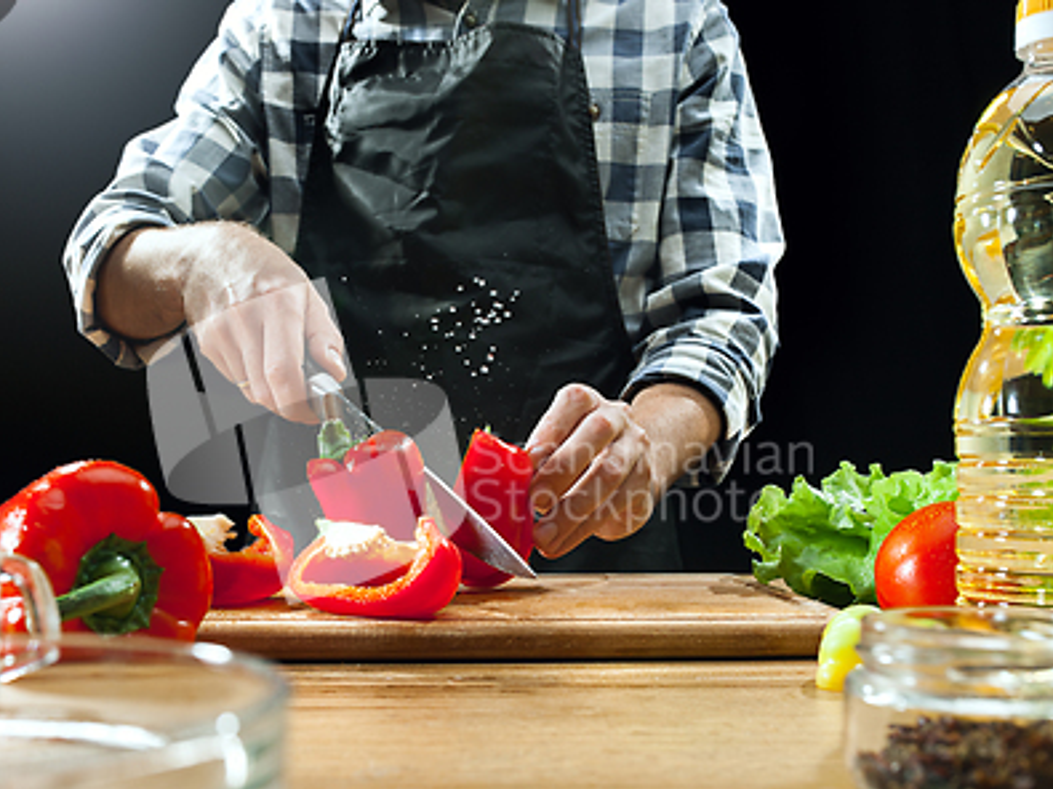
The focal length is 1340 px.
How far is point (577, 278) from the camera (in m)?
1.096
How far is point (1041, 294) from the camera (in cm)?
64.1
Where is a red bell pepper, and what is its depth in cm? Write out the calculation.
Position in the image: (107, 550)
Edge pixels: (9, 499), (206, 609)
Span in the image = √((206 − 9)² + (609 − 499)²) = 226 px
Actual span ≈ 10.8 cm
Distance = focal length × actual span ÷ span in the image = 1340 × 10.8 ÷ 226 = 64.0 cm
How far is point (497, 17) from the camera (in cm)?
108.5
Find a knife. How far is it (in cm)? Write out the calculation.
Position in the image: (435, 486)
Edge pixels: (307, 379), (534, 577)
Span in the image = √((534 − 307)² + (577 − 379)²) = 301 px
Actual span ≈ 18.5 cm
Distance = focal length × actual span ÷ span in the image = 1340 × 18.5 ÷ 301 = 82.4 cm
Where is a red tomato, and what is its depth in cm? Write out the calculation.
Position in the image: (918, 561)
Edge pixels: (899, 606), (945, 502)
Span in the image = √((945 − 899)² + (606 − 502)²) = 114 px
Actual span ≈ 5.6 cm
Distance = focal length × actual span ÷ span in the image = 1340 × 5.6 ÷ 114 = 65.8 cm
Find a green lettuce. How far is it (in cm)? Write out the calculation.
Position in the image: (838, 529)
Edge pixels: (753, 566), (955, 473)
Span in the image = √((955 − 753)² + (566 − 473)²) = 222 px
Actual span ≈ 13.0 cm
Distance = focal length × actual span ÷ span in the image = 1340 × 13.0 ÷ 222 = 78.5 cm
